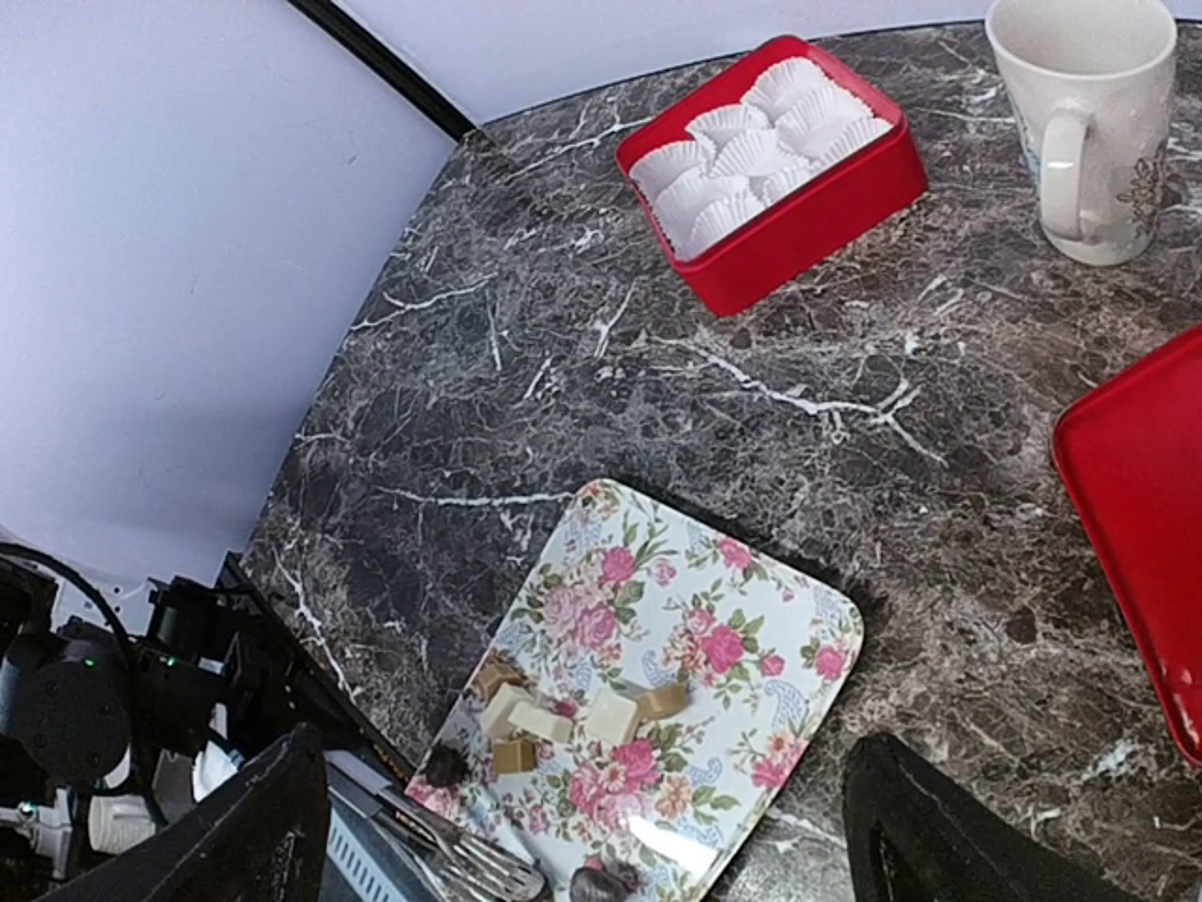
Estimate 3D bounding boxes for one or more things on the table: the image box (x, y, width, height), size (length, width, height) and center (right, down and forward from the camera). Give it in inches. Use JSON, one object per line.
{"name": "red box", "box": [616, 36, 312, 280], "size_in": [8.4, 8.2, 2.0], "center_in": [5.0, -8.8, 17.0]}

